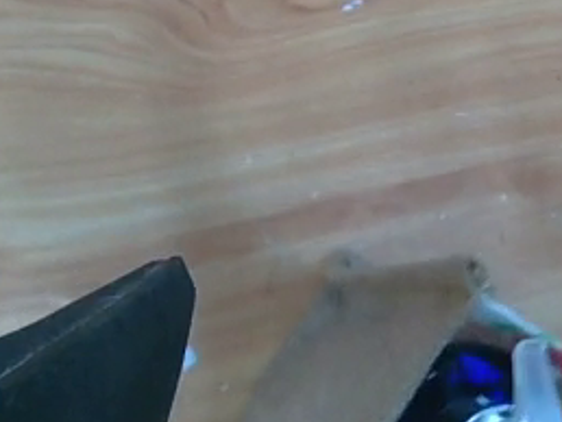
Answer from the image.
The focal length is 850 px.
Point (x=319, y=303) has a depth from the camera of 346 millimetres.
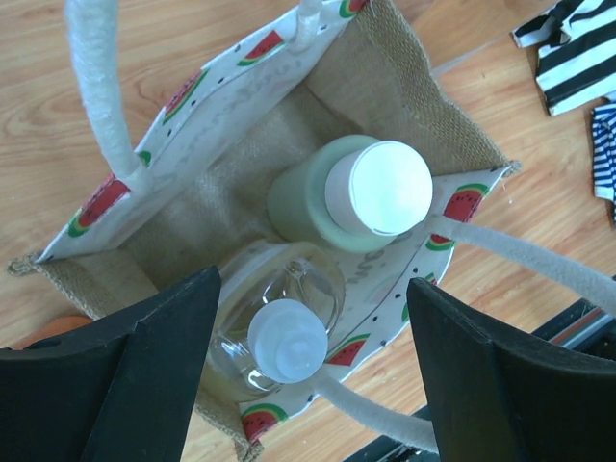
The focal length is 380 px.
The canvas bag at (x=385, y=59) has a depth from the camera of 216 millimetres.
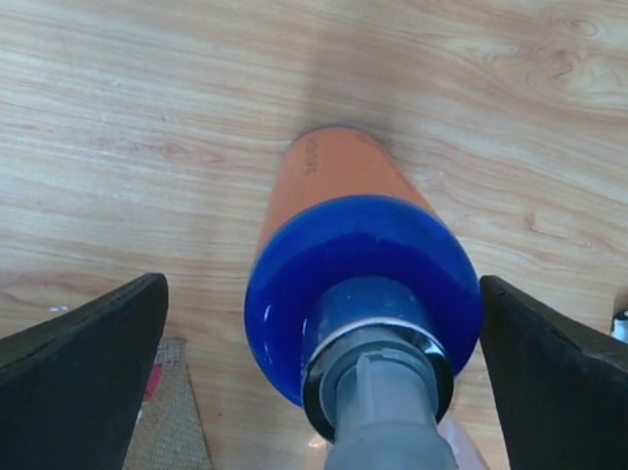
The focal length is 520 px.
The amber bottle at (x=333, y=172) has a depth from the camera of 145 millimetres.
